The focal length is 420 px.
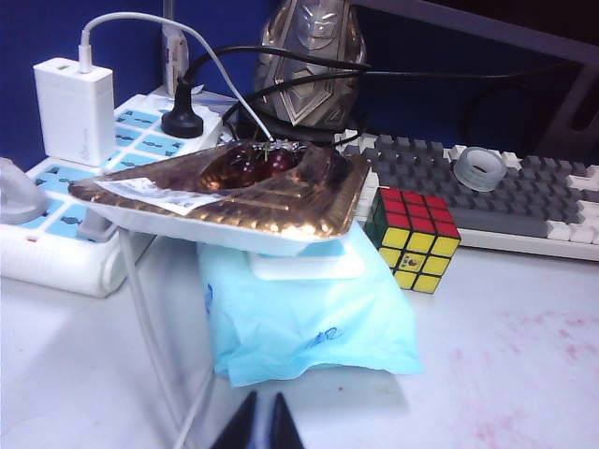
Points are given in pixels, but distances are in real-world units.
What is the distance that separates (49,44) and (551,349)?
44.2 centimetres

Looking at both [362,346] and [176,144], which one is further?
[176,144]

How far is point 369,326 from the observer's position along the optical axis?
24.5 cm

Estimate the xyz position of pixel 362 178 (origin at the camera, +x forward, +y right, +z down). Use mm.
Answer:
(299, 39, -33)

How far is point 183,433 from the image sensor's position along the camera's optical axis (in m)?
0.210

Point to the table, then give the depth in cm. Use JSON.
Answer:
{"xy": [85, 375], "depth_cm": 23.2}

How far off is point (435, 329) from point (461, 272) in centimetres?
8.3

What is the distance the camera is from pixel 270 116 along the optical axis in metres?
0.488

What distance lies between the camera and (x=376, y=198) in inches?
13.73

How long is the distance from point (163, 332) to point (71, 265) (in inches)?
2.68

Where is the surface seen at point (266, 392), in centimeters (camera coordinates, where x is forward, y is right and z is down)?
(24.2, -2.3, 9.5)

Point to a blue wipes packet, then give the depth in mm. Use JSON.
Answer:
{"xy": [299, 319], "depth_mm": 228}

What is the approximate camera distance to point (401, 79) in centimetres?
54.7

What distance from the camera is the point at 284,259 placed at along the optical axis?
10.03 inches

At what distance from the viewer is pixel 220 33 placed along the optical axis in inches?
21.43

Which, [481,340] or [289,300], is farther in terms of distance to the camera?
[481,340]

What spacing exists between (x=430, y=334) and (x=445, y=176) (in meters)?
0.184

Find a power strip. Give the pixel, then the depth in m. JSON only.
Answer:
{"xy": [56, 215], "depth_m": 0.277}

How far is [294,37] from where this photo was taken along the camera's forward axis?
449 mm

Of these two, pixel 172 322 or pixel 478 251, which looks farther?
pixel 478 251
